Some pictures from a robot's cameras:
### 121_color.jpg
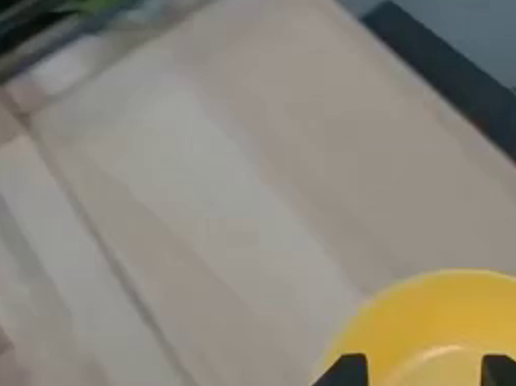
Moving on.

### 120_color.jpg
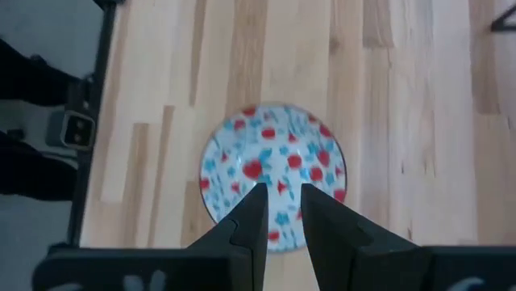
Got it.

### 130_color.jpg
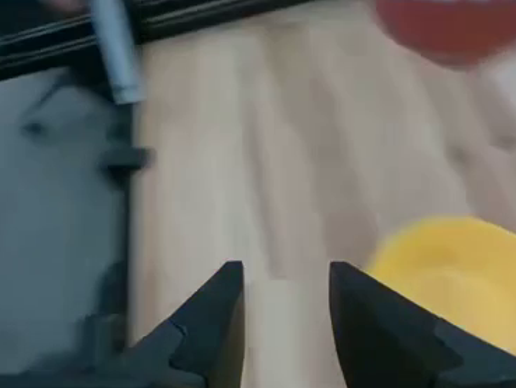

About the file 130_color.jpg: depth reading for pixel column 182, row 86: 572mm
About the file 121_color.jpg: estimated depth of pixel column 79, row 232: 568mm
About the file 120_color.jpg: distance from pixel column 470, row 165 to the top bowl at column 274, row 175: 241mm
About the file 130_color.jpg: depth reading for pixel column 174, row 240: 454mm
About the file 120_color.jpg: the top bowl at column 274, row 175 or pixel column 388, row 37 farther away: Pixel column 388, row 37
